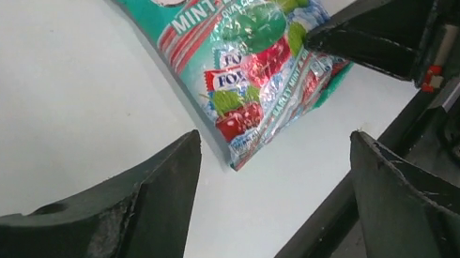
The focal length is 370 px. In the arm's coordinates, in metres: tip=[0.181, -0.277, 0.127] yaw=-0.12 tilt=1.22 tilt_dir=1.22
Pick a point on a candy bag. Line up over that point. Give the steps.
Candy bag: pixel (225, 5)
Going straight down, the gripper lands at: (183, 163)
Gap right in the image ≈ 0.008 m
Gap up in the image ≈ 0.101 m
Image right, in the arm's axes = (cos(yaw), sin(yaw)) = (cos(-0.12), sin(-0.12)) = (0.993, -0.120)
Image up, in the arm's axes = (-sin(yaw), cos(yaw)) = (0.120, 0.993)
Move = gap right × image right + gap up × image up = 0.008 × (0.993, -0.120) + 0.101 × (0.120, 0.993) = (0.020, 0.099) m
Target = tip + move = (0.181, -0.277) + (0.020, 0.099) = (0.201, -0.178) m
Length of the move = √(0.020² + 0.099²) = 0.101 m
Already lined up (within 0.02 m)? 0.101 ≥ 0.02, so no
